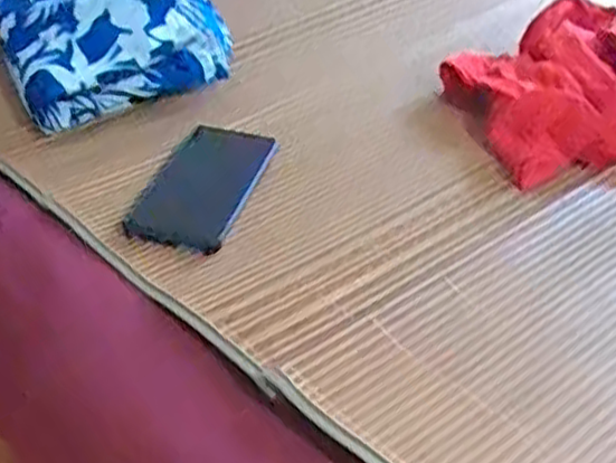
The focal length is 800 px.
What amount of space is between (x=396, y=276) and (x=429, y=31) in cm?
40.7

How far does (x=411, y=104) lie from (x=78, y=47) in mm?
309

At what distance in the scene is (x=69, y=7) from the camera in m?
0.744

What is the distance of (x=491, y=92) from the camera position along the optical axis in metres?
0.715

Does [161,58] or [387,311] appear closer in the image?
[387,311]

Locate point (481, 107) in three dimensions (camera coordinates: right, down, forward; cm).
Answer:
(14.8, -10.6, 71.8)

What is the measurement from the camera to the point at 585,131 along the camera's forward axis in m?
0.647

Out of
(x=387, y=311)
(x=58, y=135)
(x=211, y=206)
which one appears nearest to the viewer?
(x=387, y=311)

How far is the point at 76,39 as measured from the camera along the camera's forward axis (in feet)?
2.271

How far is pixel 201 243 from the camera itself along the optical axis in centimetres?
57.7

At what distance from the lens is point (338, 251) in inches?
22.78

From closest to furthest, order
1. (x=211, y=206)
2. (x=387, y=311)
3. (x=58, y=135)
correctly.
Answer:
(x=387, y=311) → (x=211, y=206) → (x=58, y=135)

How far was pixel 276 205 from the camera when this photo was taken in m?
0.620

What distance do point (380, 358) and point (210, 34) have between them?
389 mm

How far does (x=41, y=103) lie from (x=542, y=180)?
1.340 ft

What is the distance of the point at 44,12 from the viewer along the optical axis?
0.726 metres

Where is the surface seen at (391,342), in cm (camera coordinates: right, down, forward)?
(5.3, 7.1, 51.1)

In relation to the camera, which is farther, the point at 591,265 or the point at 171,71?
the point at 171,71

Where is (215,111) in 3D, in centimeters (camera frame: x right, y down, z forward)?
(-8.4, -10.8, 72.3)

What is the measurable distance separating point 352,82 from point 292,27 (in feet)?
0.376

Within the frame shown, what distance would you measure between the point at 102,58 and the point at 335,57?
0.243m

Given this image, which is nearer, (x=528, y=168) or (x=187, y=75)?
(x=528, y=168)

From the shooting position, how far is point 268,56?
0.797 meters
